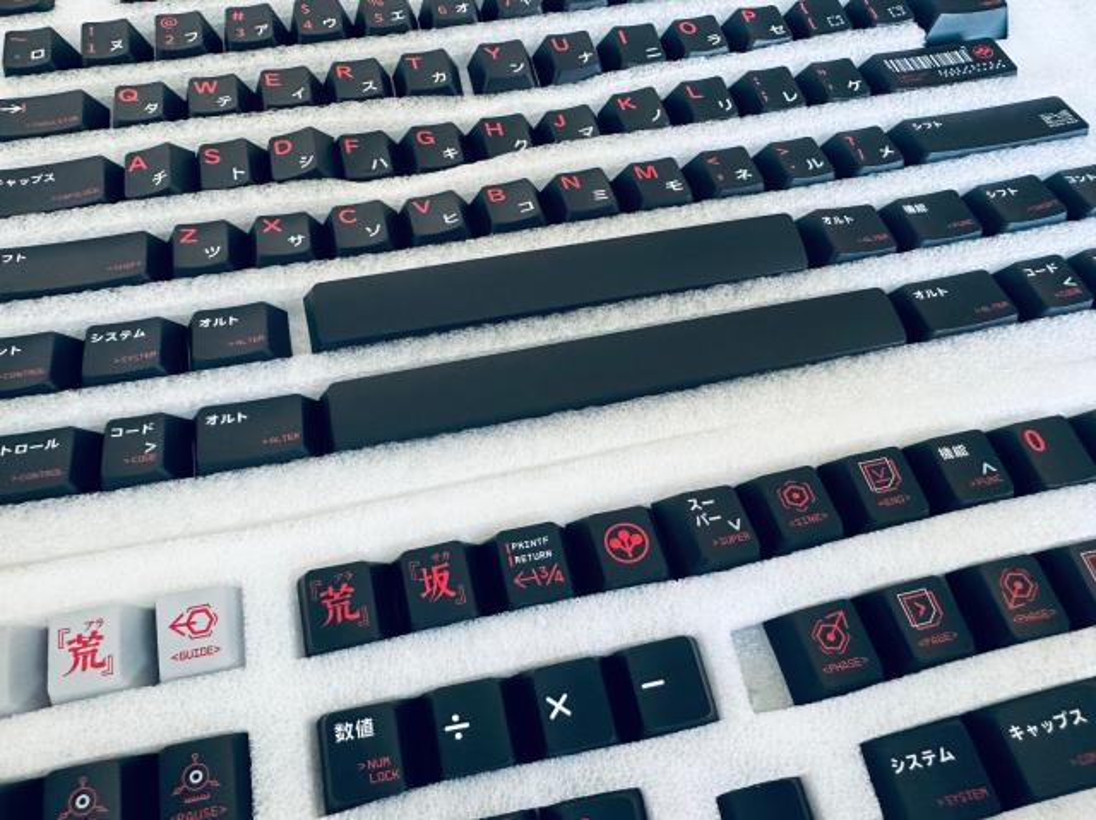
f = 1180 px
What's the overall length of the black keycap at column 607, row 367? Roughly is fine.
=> The longest measurement of the black keycap at column 607, row 367 is around 12 cm.
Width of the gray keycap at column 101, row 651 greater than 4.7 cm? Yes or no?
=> no
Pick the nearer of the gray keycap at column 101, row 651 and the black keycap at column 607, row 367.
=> Out of the gray keycap at column 101, row 651 and the black keycap at column 607, row 367, closest to the camera is the gray keycap.
